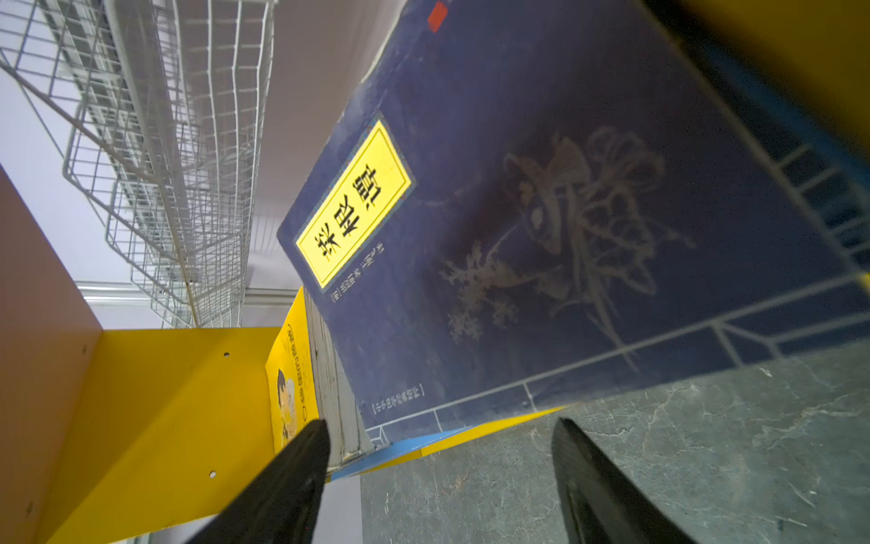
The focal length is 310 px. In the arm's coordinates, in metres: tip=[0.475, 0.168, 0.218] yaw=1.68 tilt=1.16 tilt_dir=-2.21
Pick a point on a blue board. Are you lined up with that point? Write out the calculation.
Blue board: at (596, 254)
Spot straight below the gripper: (491, 424)
Offset right in the image ≈ 0.044 m
Offset up in the image ≈ 0.047 m
Image right, in the arm's axes = (cos(yaw), sin(yaw)) = (cos(1.68), sin(1.68)) = (-0.109, 0.994)
Image up, in the arm's axes = (-sin(yaw), cos(yaw)) = (-0.994, -0.109)
Move = offset right × image right + offset up × image up = 0.044 × (-0.109, 0.994) + 0.047 × (-0.994, -0.109) = (-0.052, 0.039) m
Target = tip + move = (0.475, 0.168) + (-0.052, 0.039) = (0.423, 0.207) m
Distance to move = √((-0.052)² + 0.039²) = 0.065 m
Lined up (within 0.02 m)? 0.065 ≥ 0.02, so no
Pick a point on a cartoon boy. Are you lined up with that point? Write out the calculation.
Cartoon boy: at (285, 384)
Spot straight below the gripper: (491, 424)
Offset right in the image ≈ -0.317 m
Offset up in the image ≈ -0.025 m (measured in the arm's xy plane; from this camera angle, the point appears above the landing spot)
Image right, in the arm's axes = (cos(yaw), sin(yaw)) = (cos(1.68), sin(1.68)) = (-0.109, 0.994)
Image up, in the arm's axes = (-sin(yaw), cos(yaw)) = (-0.994, -0.109)
Move = offset right × image right + offset up × image up = -0.317 × (-0.109, 0.994) + (-0.025) × (-0.994, -0.109) = (0.059, -0.312) m
Target = tip + move = (0.475, 0.168) + (0.059, -0.312) = (0.534, -0.144) m
Distance to move = √(0.059² + (-0.312)²) = 0.318 m
Lined up (within 0.02 m)? 0.318 ≥ 0.02, so no
